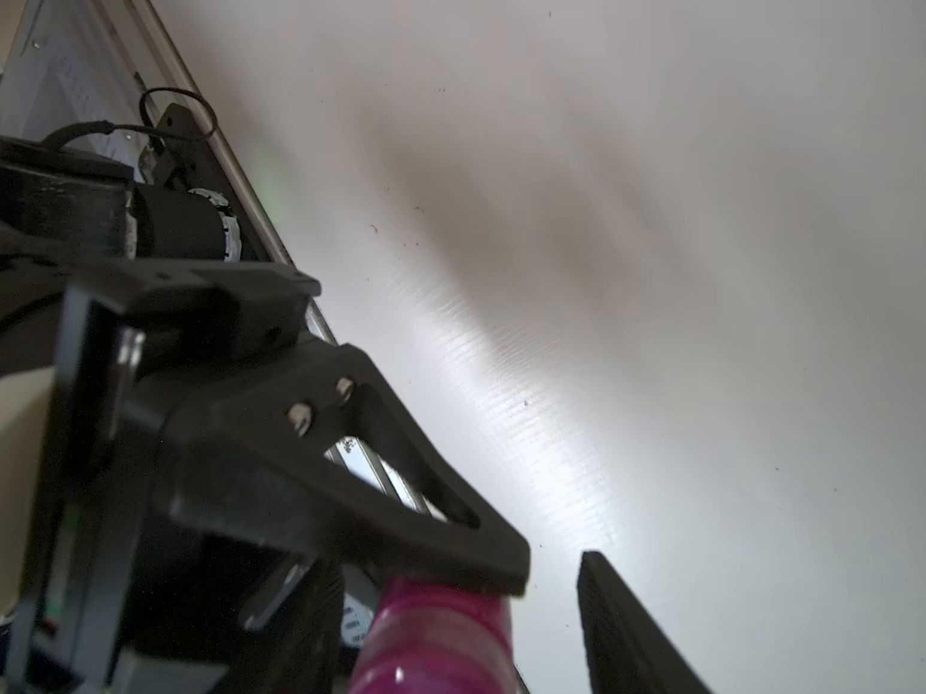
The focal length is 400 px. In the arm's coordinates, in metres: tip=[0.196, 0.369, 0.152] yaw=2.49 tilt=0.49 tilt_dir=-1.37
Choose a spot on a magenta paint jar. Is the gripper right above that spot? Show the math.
Magenta paint jar: at (435, 660)
Spot straight below the gripper: (455, 582)
Gap right in the image ≈ 0.004 m
Gap up in the image ≈ 0.001 m
Image right, in the arm's axes = (cos(yaw), sin(yaw)) = (cos(2.49), sin(2.49)) = (-0.795, 0.606)
Image up, in the arm's axes = (-sin(yaw), cos(yaw)) = (-0.606, -0.795)
Move = gap right × image right + gap up × image up = 0.004 × (-0.795, 0.606) + 0.001 × (-0.606, -0.795) = (-0.004, 0.002) m
New position = tip + move = (0.196, 0.369) + (-0.004, 0.002) = (0.192, 0.371) m
Distance to move = √((-0.004)² + 0.002²) = 0.004 m
Lined up (within 0.02 m)? 0.004 < 0.02, so yes
